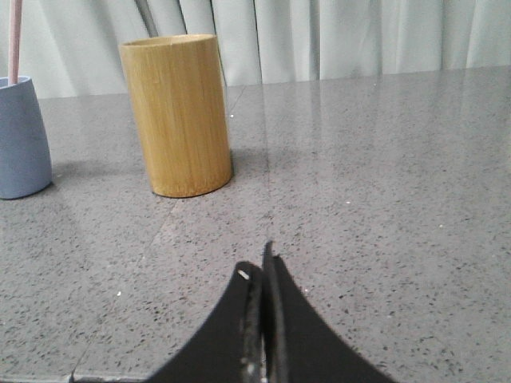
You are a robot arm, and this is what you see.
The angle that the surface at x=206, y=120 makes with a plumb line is 1 deg.
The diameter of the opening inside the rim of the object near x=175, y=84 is 77 mm.
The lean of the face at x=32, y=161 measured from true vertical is 8 deg.
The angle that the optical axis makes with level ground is 27 deg.
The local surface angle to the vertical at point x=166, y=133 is 1 deg.
